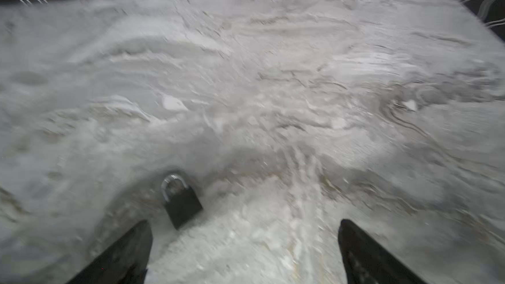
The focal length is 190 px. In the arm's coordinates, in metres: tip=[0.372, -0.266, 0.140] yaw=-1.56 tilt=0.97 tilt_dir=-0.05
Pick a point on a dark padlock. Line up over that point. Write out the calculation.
Dark padlock: at (184, 206)
Going straight down, the gripper lands at: (232, 234)
Offset right in the picture ≈ -0.052 m
Offset up in the picture ≈ 0.025 m
Picture right, in the arm's axes = (cos(yaw), sin(yaw)) = (cos(-1.56), sin(-1.56)) = (0.011, -1.000)
Picture up, in the arm's axes = (-sin(yaw), cos(yaw)) = (1.000, 0.011)
Move = offset right × picture right + offset up × picture up = -0.052 × (0.011, -1.000) + 0.025 × (1.000, 0.011) = (0.024, 0.052) m
Goal = tip + move = (0.372, -0.266) + (0.024, 0.052) = (0.396, -0.214) m
Length of the move = √(0.024² + 0.052²) = 0.057 m
Lined up before the move (within 0.02 m)? 0.057 ≥ 0.02, so no
